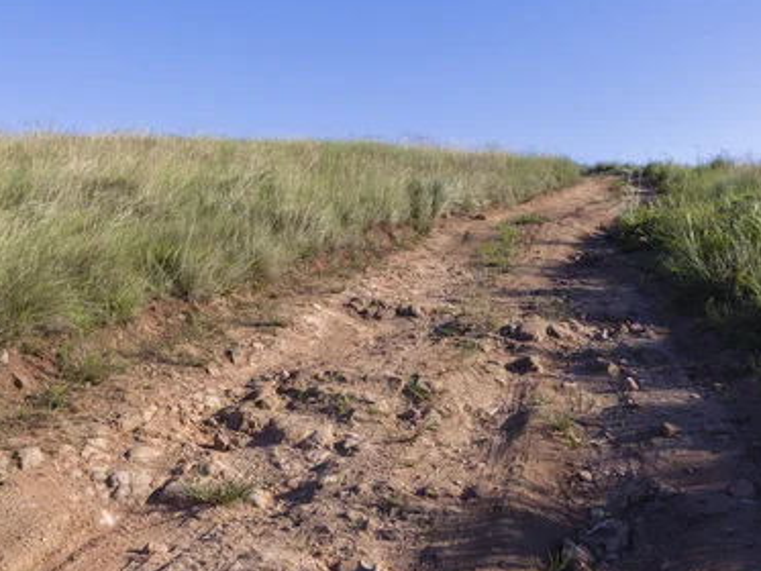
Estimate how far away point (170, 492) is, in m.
3.32
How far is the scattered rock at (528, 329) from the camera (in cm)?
551.4
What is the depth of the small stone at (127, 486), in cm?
340.2
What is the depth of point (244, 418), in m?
4.10
